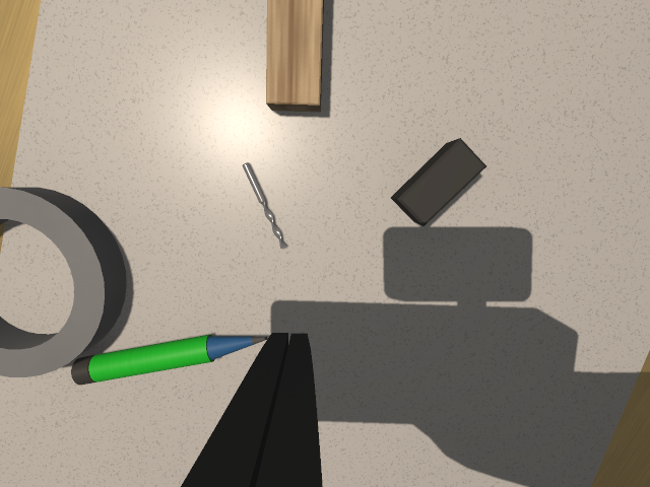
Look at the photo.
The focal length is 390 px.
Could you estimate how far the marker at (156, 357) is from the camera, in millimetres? 236 millimetres
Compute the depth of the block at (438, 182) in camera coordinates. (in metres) 0.206 metres
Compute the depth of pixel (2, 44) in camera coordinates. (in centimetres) 22.7 centimetres
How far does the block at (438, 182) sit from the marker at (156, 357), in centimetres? 19.1 centimetres
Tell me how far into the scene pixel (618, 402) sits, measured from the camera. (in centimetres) 25.3 centimetres
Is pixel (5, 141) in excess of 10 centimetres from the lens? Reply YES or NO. YES
